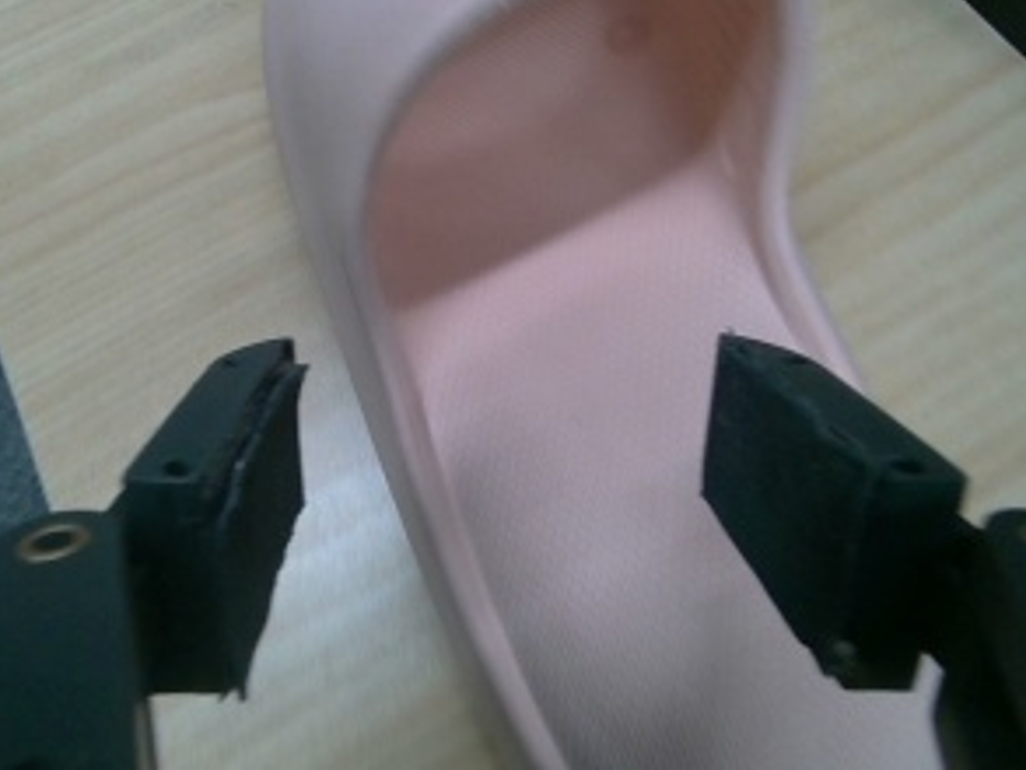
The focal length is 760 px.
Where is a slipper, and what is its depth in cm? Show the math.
Position in the image: (537, 78)
Endpoints: (359, 391), (821, 310)
Size in pixels = sqrt((821 - 359)^2 + (391 - 310)^2) = 469 px
Actual size: about 10.5 cm
Depth = focal length * actual size / size in pixels = 760 * 10.5 / 469 = 17.0 cm
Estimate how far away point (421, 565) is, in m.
0.166
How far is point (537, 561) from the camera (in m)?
0.162
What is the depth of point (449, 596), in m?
0.160
